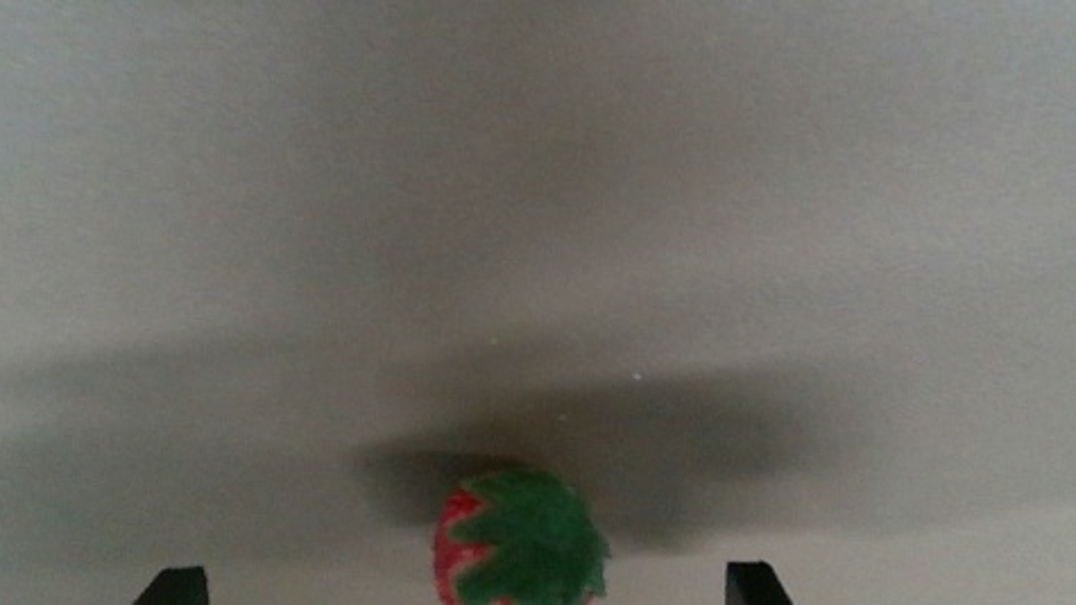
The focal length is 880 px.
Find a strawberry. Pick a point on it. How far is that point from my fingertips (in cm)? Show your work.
Where the fingertips would meet: at (468, 576), depth: about 16.4 cm
Strawberry: at (524, 554), depth: about 15.5 cm
Forward = object depth - fingertip depth = 15.5 - 16.4 = -0.9 cm
Right of the fingertips: about 1.0 cm
Down from the fingertips: about -0.7 cm
Straight-line distance = sqrt(forward^2 + right^2 + down^2) = sqrt((-0.9)^2 + 1.0^2 + (-0.7)^2) = 1.5 cm
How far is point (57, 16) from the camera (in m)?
0.132
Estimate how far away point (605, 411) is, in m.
0.162
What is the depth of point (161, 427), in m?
0.169
